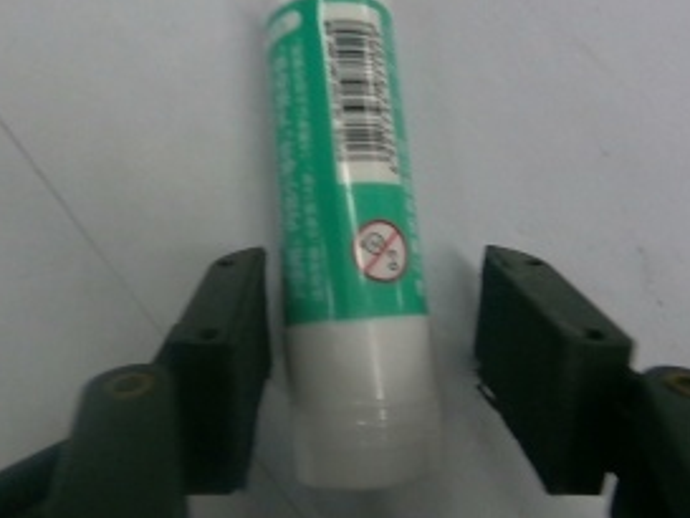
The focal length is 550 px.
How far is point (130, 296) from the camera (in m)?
0.110
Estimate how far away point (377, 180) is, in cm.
8.9
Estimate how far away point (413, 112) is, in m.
0.118
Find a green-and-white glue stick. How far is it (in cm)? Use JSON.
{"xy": [347, 210], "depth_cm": 8.7}
